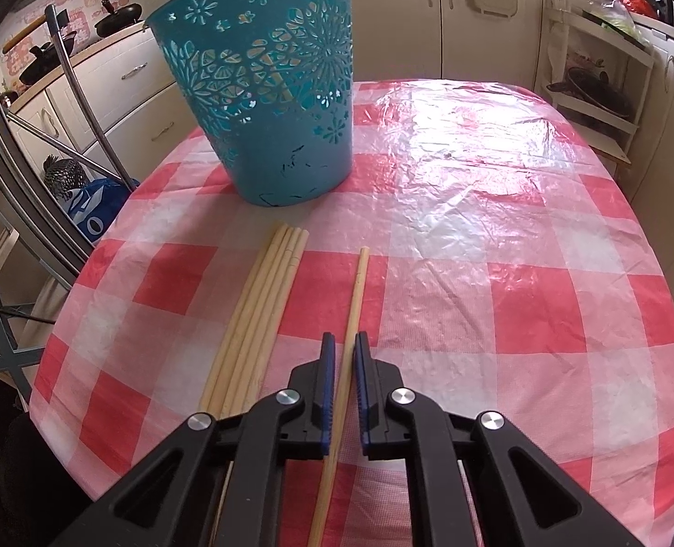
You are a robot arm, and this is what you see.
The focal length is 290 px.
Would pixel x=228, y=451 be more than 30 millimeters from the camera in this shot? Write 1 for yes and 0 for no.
1
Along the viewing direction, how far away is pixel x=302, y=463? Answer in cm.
10.0
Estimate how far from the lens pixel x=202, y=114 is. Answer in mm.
139
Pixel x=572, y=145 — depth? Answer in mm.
198
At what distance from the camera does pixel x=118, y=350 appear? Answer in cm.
14.2
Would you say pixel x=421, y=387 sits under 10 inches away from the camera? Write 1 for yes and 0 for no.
1
